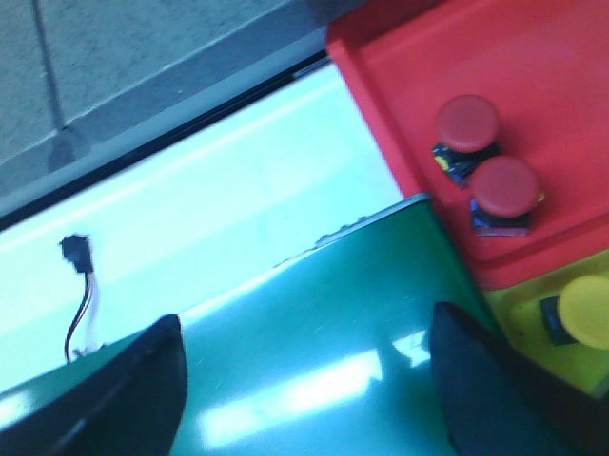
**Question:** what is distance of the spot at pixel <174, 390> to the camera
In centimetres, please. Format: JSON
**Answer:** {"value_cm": 10.4}

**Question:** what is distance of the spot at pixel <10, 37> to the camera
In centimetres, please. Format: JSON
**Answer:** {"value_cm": 40.8}

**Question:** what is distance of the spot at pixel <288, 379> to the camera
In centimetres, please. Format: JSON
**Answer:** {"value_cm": 28.3}

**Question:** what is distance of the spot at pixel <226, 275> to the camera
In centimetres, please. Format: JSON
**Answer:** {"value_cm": 39.2}

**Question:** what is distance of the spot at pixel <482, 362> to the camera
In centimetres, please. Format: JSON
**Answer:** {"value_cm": 8.6}

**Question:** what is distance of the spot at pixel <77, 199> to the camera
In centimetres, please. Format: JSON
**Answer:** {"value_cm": 46.1}

